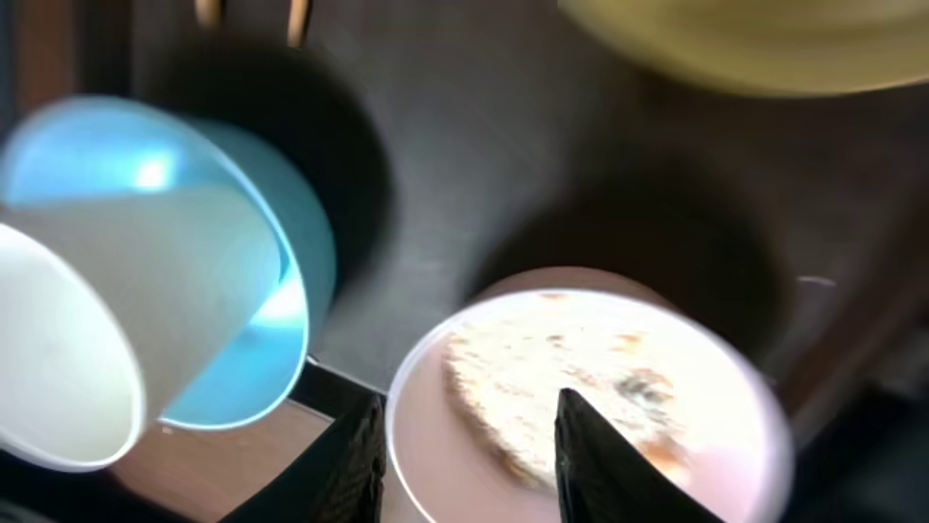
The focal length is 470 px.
Question: sideways move needed to align with the light blue bowl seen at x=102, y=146? No need to be exact. Don't use digits.
Answer: Left by one hundred twenty-one millimetres.

Question: How far is the yellow plate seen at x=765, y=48 from my fingertips? No need to be exact. Don't use digits.
Answer: One hundred thirty-five millimetres.

Question: How much approach distance remains between the fingertips and the light blue bowl? No need to be exact. Don't use digits.
Answer: Eighty-seven millimetres.

Question: Along the tool's up/down axis, how far is the light blue bowl from the gripper's pointing line? No need to be exact. Don't use digits.
Answer: Up by forty-one millimetres.

